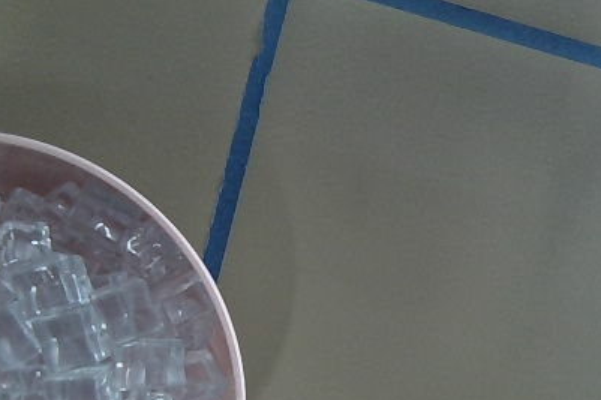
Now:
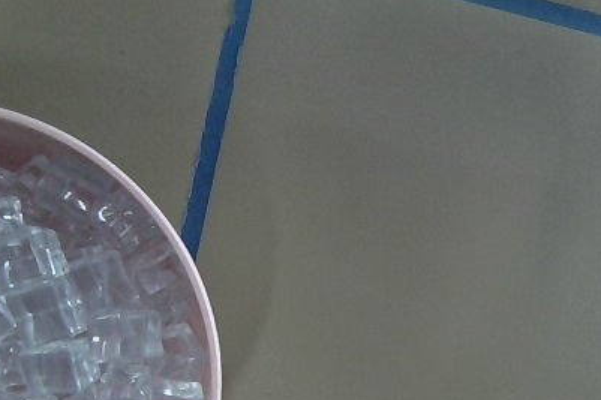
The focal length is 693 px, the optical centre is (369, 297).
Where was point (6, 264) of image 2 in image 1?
[33, 289]
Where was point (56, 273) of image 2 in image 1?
[82, 300]
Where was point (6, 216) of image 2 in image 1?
[34, 241]
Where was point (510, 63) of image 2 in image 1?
[533, 99]
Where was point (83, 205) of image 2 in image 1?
[111, 235]
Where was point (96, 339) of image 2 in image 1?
[120, 365]
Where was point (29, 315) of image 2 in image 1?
[53, 340]
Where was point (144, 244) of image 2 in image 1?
[170, 274]
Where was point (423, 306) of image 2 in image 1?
[440, 336]
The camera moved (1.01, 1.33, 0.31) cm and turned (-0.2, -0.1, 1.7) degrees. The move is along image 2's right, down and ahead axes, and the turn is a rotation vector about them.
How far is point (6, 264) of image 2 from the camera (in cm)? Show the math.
In image 1: (33, 289)
Lens distortion: small
Without the rotation = (33, 289) rotated by (0.2, 0.1, -1.7) degrees = (34, 297)
Disparity in y = 297 - 264 = 33 px
Pixels from centre = 297 - 297 = 0 px
Depth = (focal length * move down - pixels from centre * move ahead) / disparity = (693 * 1.33 - 0 * 0.31) / 33 = (921.69 - 0) / 33 = 921.69 / 33 = 27.9 cm
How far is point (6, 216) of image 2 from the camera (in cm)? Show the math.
In image 1: (34, 241)
Lens distortion: small
Without the rotation = (34, 241) rotated by (0.2, 0.1, -1.7) degrees = (34, 249)
Disparity in y = 249 - 216 = 33 px
Pixels from centre = 249 - 297 = -48 px
Depth = (focal length * move down - pixels from centre * move ahead) / disparity = (693 * 1.33 - (-48) * 0.31) / 33 = (921.69 - (-14.88)) / 33 = 936.57 / 33 = 28.4 cm
